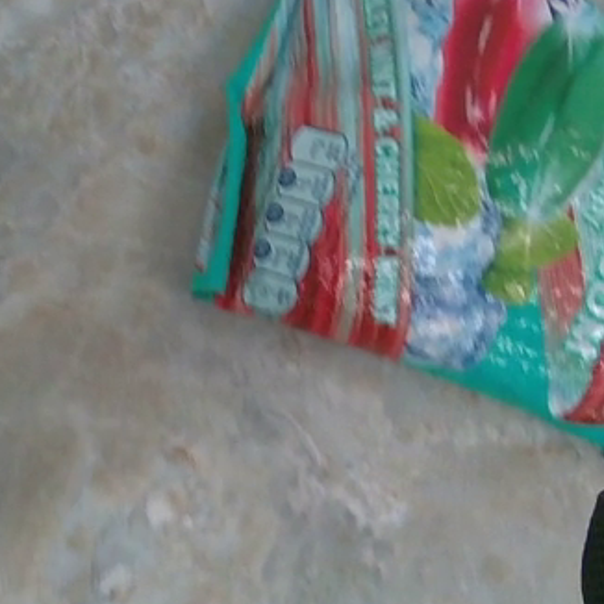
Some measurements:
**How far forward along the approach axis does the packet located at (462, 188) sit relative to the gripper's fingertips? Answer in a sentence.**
Measured along the approach axis, the fingertips are short of the packet located at (462, 188) by 0.088 meters.

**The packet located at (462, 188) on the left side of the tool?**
no

